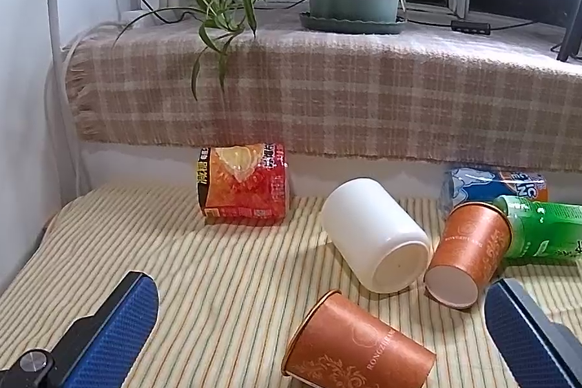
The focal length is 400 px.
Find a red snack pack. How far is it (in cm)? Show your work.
Pixel: (242, 181)
Opposite edges: (198, 187), (286, 182)
Span in pixels = sqrt((286 - 198)^2 + (187 - 182)^2) = 88 px
True span ≈ 9.4 cm
Distance = focal length * true span / span in pixels = 400 * 9.4 / 88 = 42.7 cm
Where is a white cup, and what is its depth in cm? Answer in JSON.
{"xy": [385, 248], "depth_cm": 31.7}
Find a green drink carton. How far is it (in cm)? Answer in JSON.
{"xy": [547, 231], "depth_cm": 36.0}
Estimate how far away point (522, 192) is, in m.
0.420
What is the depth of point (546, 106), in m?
0.420
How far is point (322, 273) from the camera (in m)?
0.373
